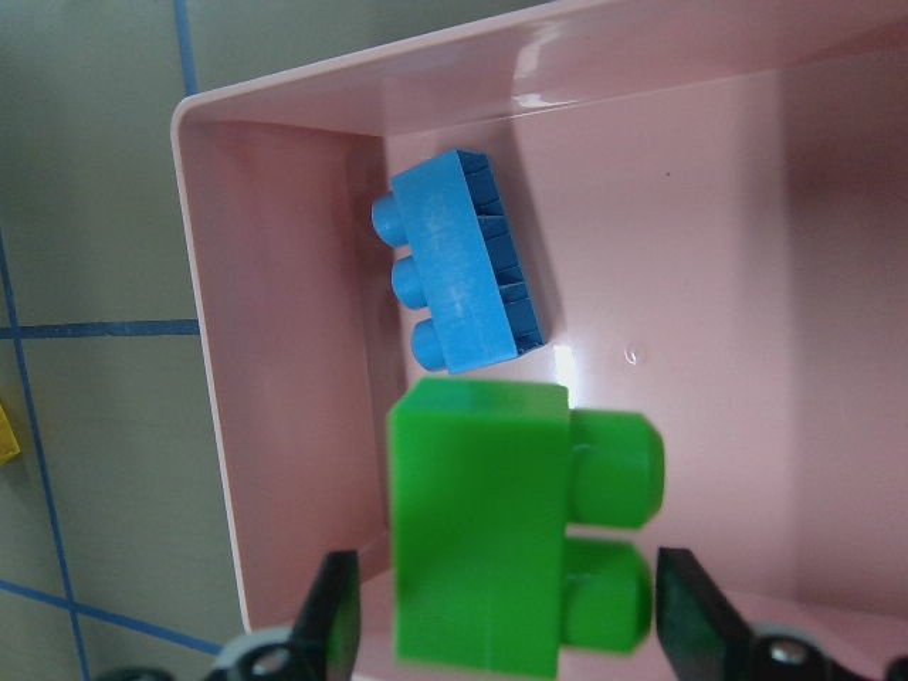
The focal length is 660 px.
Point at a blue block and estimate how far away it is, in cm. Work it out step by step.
Pixel: (443, 209)
Opposite edges: (422, 164), (484, 364)
Size in the image = √((484 - 422)² + (364 - 164)²) = 209 px
Physical size ≈ 9.3 cm
Depth = focal length × physical size / size in the image = 660 × 9.3 / 209 = 29.4 cm
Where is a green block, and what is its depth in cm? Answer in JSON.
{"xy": [490, 454], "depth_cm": 14.2}
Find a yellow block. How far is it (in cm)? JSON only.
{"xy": [7, 440], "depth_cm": 55.8}
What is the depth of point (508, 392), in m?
0.16
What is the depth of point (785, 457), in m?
0.28
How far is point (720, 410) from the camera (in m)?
0.28
